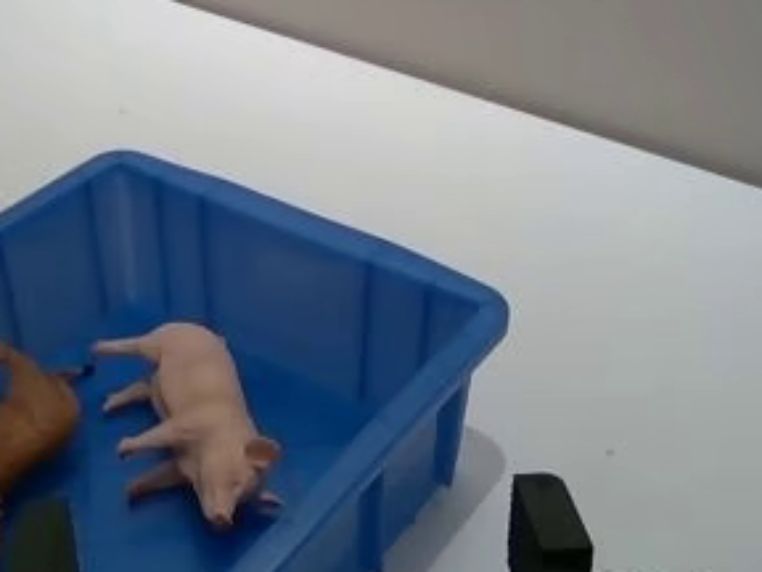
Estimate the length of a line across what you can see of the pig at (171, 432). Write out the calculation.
True size: about 4.4 cm
Edge pixels: (119, 447), (247, 411)
Size in the image = sqrt((247 - 119)^2 + (447 - 411)^2) = 133 px
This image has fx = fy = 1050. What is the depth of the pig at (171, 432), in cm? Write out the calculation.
Distance = focal length * true size / size in the image = 1050 * 4.4 / 133 = 34.7 cm
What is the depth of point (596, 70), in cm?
55.6
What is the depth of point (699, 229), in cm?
49.0
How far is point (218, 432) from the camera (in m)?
0.346
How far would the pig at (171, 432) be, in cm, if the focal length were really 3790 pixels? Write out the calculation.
Distance = focal length * true size / size in the image = 3790 * 4.4 / 133 = 125.4 cm
